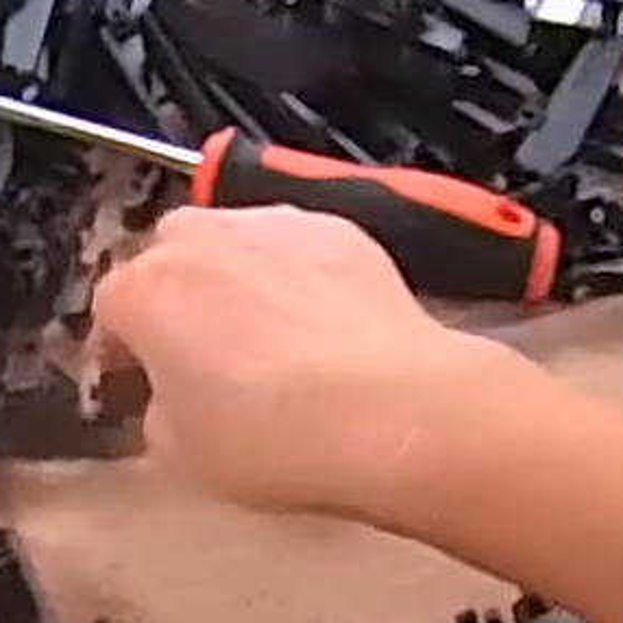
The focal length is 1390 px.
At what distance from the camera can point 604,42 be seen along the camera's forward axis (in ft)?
1.443

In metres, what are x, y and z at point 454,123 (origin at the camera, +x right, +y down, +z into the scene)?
(0.045, -0.059, 0.434)

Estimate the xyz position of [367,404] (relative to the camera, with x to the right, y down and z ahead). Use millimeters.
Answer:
(12, 20, 304)

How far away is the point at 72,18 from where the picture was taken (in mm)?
449

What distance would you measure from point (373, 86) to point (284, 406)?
165 millimetres

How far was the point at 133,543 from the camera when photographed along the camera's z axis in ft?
1.273

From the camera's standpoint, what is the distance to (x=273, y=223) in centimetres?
34.5

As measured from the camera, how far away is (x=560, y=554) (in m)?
0.285

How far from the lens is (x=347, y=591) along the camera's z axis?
1.239 ft

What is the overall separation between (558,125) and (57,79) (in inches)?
6.34

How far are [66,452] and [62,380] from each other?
0.021 meters

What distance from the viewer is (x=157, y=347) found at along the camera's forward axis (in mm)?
335

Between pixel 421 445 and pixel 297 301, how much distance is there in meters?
0.048

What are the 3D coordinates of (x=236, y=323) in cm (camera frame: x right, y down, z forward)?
(-1.7, 0.3, 32.5)

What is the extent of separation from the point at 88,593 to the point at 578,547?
151mm

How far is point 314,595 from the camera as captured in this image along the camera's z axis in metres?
0.378

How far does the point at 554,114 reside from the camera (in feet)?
1.426
